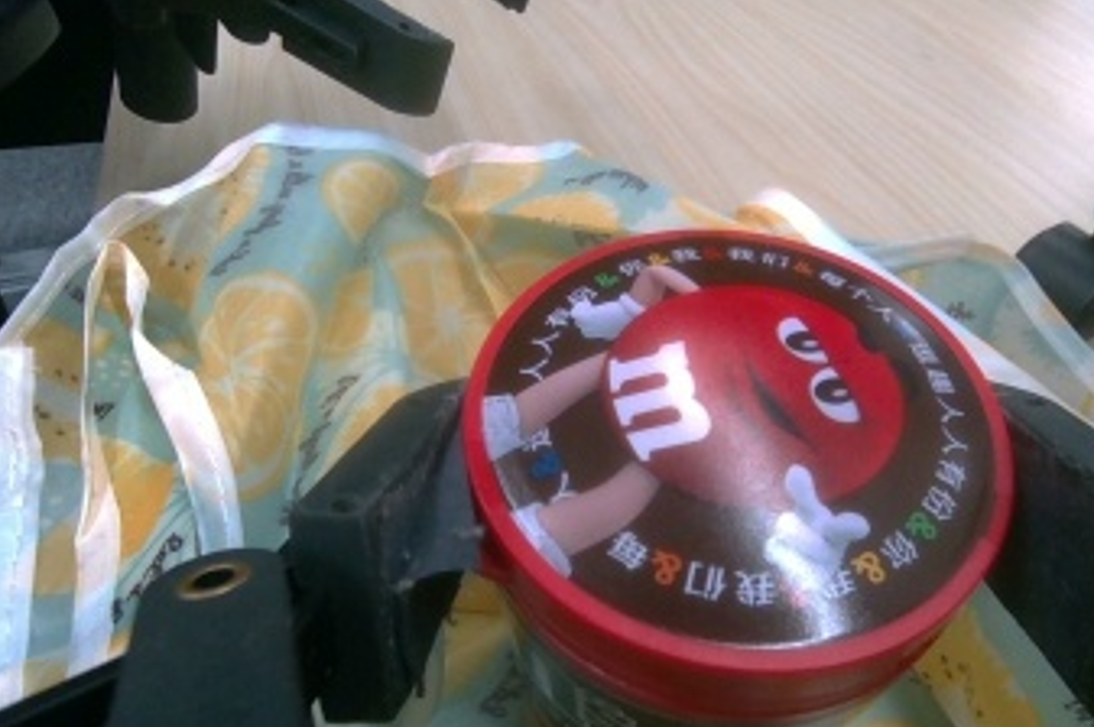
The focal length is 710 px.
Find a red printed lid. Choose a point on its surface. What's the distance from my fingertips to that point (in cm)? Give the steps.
Where the fingertips would meet: at (707, 414), depth: about 11.2 cm
Red printed lid: at (741, 462), depth: about 7.5 cm
Ahead = object depth - fingertip depth = 7.5 - 11.2 = -3.7 cm
Right of the fingertips: about 0.1 cm
Down from the fingertips: about 0.3 cm
Distance = sqrt(ahead^2 + right^2 + down^2) = sqrt((-3.7)^2 + 0.1^2 + 0.3^2) = 3.7 cm
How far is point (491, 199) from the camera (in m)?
0.204
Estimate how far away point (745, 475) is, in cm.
7.4
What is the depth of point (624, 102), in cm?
32.6
